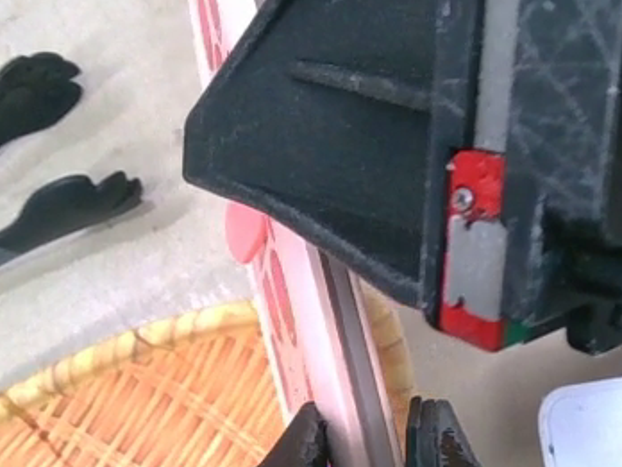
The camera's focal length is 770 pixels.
Input: depth from camera for the point at (372, 190)
Output: About 116 mm.
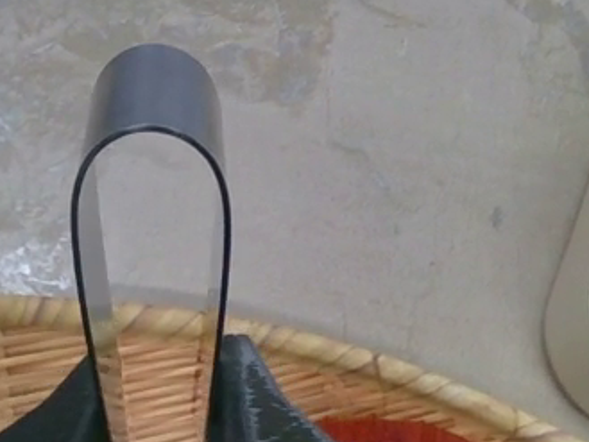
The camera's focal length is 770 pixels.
Input: depth from camera for the point at (439, 174)
Output: About 346 mm.
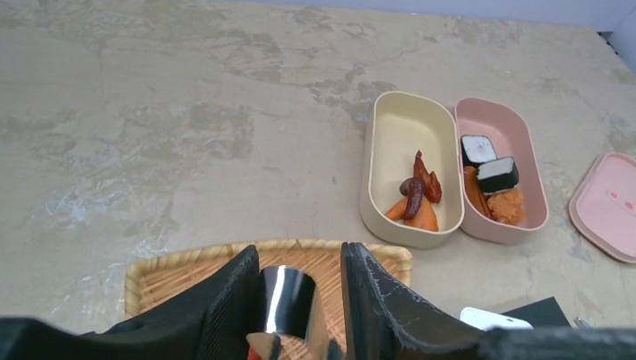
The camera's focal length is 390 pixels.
Input: depth from camera for the point at (499, 93)
Output: About 580 mm.
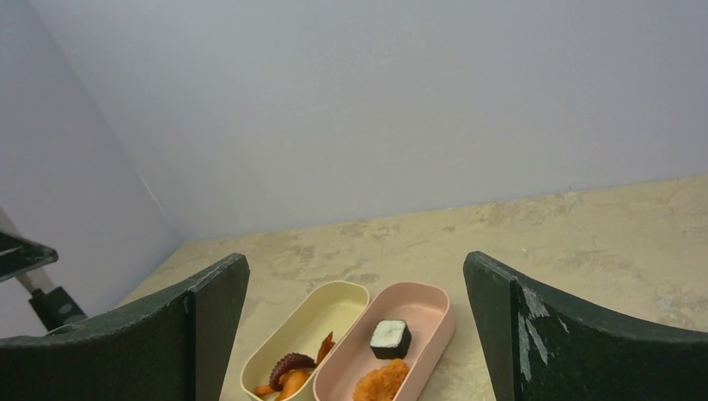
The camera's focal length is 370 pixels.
Input: depth from camera for the point at (438, 367)
Output: About 408 mm.
